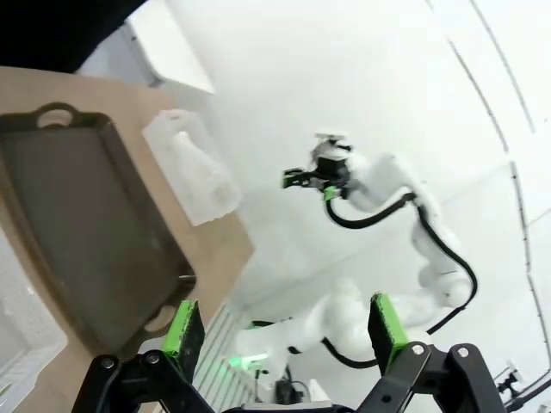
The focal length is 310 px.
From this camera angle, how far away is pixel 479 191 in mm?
1472

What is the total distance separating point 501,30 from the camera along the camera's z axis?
121.7 centimetres

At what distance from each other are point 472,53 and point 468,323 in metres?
1.61

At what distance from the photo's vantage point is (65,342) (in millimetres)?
237

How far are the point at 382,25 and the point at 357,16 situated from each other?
13.0 centimetres

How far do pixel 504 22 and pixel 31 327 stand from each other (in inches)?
86.24

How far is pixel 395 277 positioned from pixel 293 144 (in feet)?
3.05

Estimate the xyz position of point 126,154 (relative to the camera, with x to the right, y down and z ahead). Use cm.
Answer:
(-28.5, -10.8, 54.9)

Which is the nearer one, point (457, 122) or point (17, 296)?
point (17, 296)

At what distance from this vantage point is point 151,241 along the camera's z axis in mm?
555

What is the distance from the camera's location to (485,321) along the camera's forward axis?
1.64 m

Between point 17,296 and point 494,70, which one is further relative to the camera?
point 494,70

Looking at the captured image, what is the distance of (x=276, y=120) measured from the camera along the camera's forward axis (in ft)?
4.70

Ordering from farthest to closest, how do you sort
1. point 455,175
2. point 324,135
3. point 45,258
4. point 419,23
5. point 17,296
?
1. point 455,175
2. point 419,23
3. point 324,135
4. point 45,258
5. point 17,296

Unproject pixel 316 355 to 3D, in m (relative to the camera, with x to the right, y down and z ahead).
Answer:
(0.255, 0.887, 1.765)

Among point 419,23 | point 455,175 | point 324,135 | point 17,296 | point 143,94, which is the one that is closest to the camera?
point 17,296

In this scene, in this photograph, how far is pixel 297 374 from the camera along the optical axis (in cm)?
179.8

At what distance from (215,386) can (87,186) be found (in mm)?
581

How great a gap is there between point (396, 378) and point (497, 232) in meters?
1.91

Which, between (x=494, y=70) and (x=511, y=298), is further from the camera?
(x=511, y=298)

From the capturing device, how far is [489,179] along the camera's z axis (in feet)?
4.75

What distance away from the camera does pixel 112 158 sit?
0.54m

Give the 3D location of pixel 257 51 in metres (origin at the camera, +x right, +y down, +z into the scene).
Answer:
(-0.078, -0.740, 1.325)
